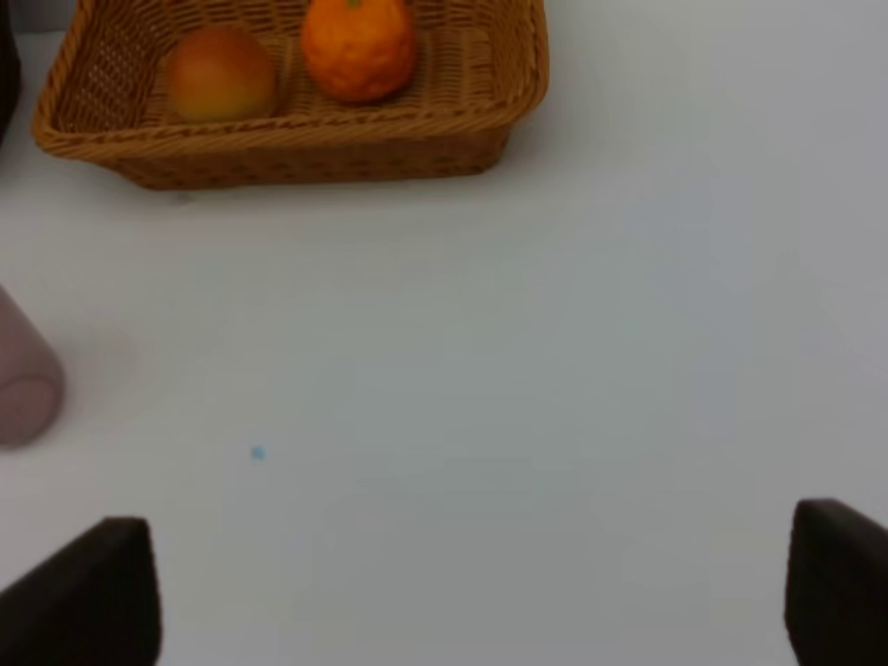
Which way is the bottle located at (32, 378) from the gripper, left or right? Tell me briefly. The bottle located at (32, 378) lies to the gripper's left.
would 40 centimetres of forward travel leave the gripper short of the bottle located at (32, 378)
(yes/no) No
